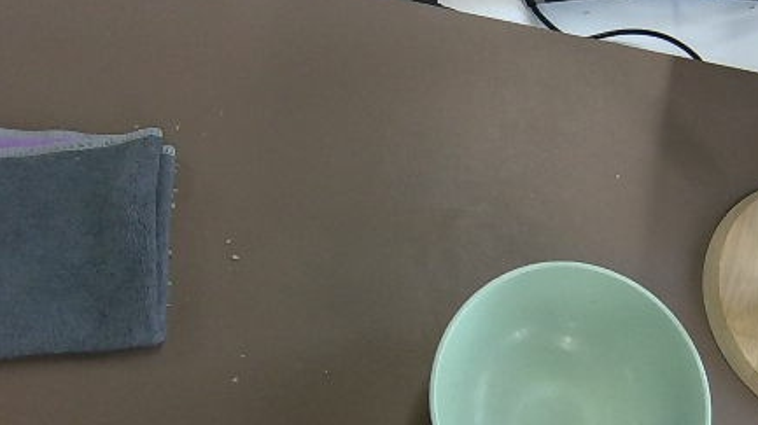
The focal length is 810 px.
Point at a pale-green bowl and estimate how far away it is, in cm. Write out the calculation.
Pixel: (569, 397)
Edge pixels: (431, 405), (709, 405)
Size in pixels = 709 - 431 = 278 px
Physical size ≈ 13.3 cm
Distance from the camera = focal length × physical size / size in pixels = 810 × 13.3 / 278 = 38.8 cm
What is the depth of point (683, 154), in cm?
50.0
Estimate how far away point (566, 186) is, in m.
0.48
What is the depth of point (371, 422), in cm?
42.0
